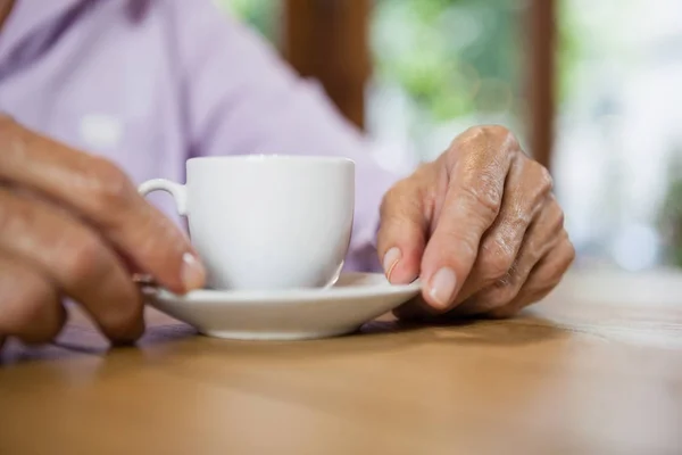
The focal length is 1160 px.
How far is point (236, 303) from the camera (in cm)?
45.7
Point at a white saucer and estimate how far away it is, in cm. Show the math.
Location: (287, 307)
Edge pixels: (152, 305), (418, 291)
Apparent span = sqrt((418 - 152)^2 + (305 - 291)^2) = 266 px
Physical span: about 10.9 cm
Depth = focal length * physical span / apparent span = 1160 * 10.9 / 266 = 47.5 cm
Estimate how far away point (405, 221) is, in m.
0.56
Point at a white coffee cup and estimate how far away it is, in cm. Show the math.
Location: (266, 218)
Edge pixels: (139, 189), (350, 228)
Apparent span = sqrt((350 - 139)^2 + (228 - 189)^2) = 215 px
Physical span: about 9.3 cm
Depth = focal length * physical span / apparent span = 1160 * 9.3 / 215 = 50.2 cm
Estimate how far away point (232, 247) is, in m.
0.51
